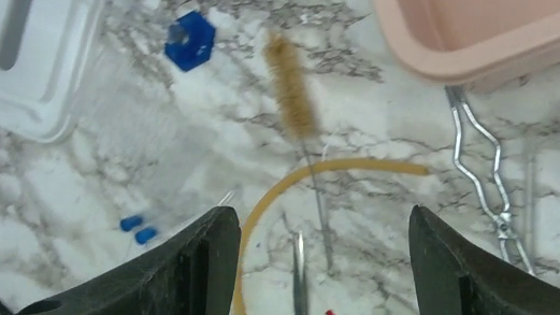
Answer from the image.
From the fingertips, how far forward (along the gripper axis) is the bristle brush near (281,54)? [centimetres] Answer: 22.5 centimetres
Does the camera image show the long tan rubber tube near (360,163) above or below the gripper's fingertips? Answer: above
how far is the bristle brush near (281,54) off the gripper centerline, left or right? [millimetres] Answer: 41 millimetres left
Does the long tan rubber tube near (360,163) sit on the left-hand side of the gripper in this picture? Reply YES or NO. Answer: NO
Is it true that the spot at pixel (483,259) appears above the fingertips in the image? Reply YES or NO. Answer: NO
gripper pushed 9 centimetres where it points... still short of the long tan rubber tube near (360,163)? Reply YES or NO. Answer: YES
